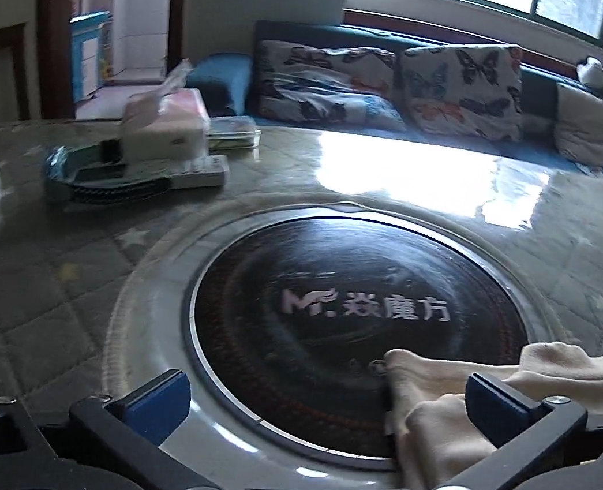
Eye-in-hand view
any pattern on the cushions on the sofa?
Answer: Yes, they have butterflies printed on them.
From this vantage point, how far off is the spot at <38, 303> (millimeters)? Answer in a sentence.
Answer: The spot at <38, 303> sits 248 mm from the camera.
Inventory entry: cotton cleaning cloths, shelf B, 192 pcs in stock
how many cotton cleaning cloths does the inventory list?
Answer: The inventory lists 192 pcs of cotton cleaning cloths.
Is the distance from the camera to the spot at <306, 31> smaller than the distance from the camera to the spot at <18, 309>?
Answer: No
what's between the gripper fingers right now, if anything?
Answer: nothing gripped, jaws are open
Depth estimate for the tissue box at <165, 124>, please. [millimeters] Answer in a sentence.
Answer: In this image, the depth of the tissue box at <165, 124> is roughly 400 mm.
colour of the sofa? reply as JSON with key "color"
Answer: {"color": "blue"}
Check which of the cream garment at <586, 384> and the spot at <565, 130> is farther from the camera. Answer in a sentence.
Answer: Of the pair the cream garment at <586, 384> and the spot at <565, 130>, the one farther out is the spot at <565, 130>.
